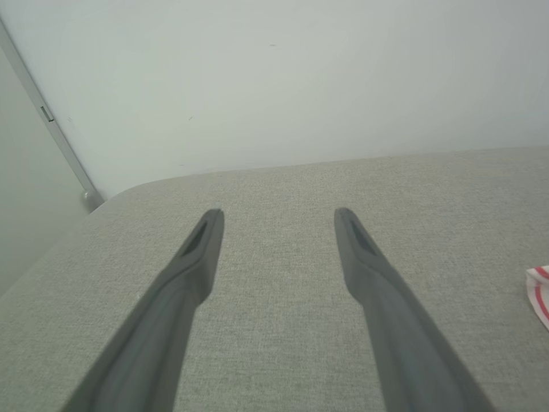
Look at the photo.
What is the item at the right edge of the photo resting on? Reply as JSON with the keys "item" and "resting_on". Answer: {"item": "red-and-white striped item", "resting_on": "grey fabric-like surface"}
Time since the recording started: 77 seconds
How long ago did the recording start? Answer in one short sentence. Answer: The recording started 77 seconds ago.
If I'm looking through this camera, how far away is the point at (325, 75)? Answer: 0.525 m
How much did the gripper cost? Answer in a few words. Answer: Can't tell from the photo.
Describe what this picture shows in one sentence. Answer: Two dark grey gripper fingers reach over a mostly empty grey surface in front of a pale wall, with a bit of something striped at the right edge.
